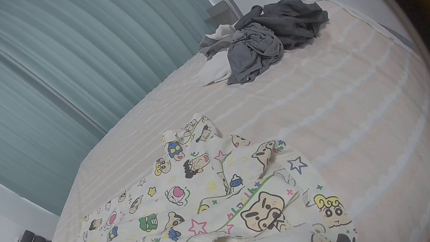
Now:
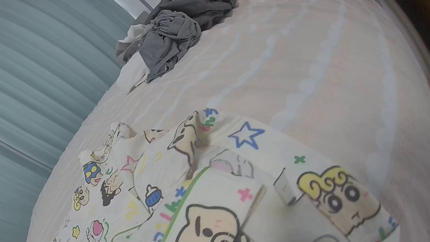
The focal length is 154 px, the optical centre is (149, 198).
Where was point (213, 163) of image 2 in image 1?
[275, 173]
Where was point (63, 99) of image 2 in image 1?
[129, 69]
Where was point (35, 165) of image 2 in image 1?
[90, 124]
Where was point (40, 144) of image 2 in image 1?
[99, 106]
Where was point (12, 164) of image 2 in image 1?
[68, 119]
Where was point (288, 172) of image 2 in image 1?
[310, 191]
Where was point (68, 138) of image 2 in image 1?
[126, 106]
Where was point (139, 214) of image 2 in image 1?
[217, 189]
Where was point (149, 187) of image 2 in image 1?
[235, 175]
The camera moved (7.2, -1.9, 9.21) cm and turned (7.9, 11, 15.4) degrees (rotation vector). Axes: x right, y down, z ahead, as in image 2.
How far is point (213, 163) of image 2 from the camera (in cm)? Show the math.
Same point in image 1: (275, 173)
Lens distortion: too large to triangulate
Estimated depth ≈ 11.3 cm
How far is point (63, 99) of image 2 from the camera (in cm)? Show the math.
Same point in image 1: (129, 69)
Lens distortion: too large to triangulate
Estimated depth ≈ 111.3 cm
